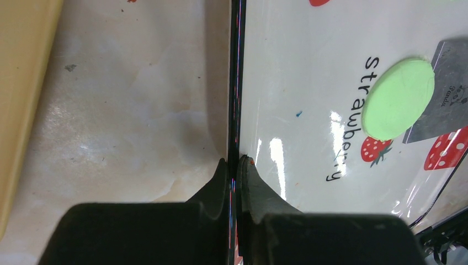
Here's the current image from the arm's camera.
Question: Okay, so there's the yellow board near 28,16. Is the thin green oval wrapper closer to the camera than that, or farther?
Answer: Farther.

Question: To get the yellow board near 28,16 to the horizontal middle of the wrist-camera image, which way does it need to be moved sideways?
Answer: Right.

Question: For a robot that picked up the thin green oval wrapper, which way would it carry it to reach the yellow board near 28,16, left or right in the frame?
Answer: Left.

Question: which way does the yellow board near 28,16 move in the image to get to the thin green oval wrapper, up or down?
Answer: Down.

